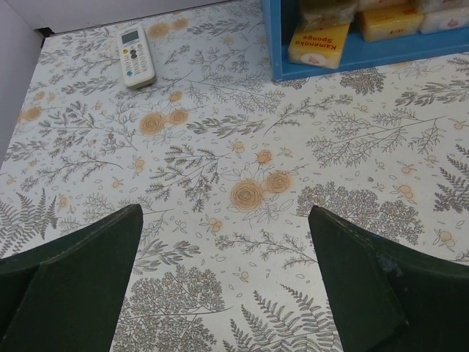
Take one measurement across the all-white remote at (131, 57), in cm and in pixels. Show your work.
True span ≈ 4.8 cm
Edges: (121, 60), (150, 53)
Apparent span = √((150 - 121)² + (60 - 53)²) = 30 px
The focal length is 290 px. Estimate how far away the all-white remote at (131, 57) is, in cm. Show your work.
Distance = focal length × true span / apparent span = 290 × 4.8 / 30 = 46.4 cm
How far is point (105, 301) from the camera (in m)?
0.11
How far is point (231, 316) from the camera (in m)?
0.30
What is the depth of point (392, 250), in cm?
8.8
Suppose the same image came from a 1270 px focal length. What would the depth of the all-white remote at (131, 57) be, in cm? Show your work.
Distance = focal length × true span / apparent span = 1270 × 4.8 / 30 = 203.2 cm
